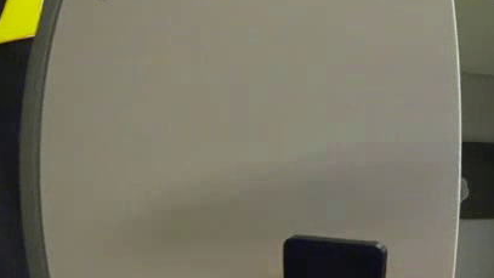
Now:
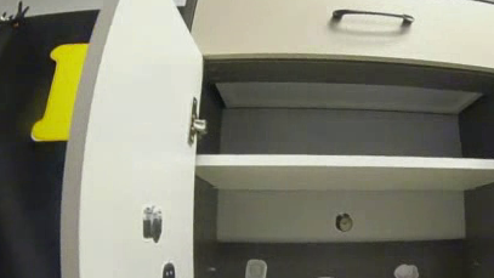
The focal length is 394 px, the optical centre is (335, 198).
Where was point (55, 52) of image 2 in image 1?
out of view
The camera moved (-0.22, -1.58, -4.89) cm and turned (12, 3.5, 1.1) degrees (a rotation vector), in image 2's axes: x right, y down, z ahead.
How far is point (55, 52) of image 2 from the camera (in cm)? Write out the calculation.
Match in image 1: out of view, so can't triangulate
Depth ≈ 16.5 cm
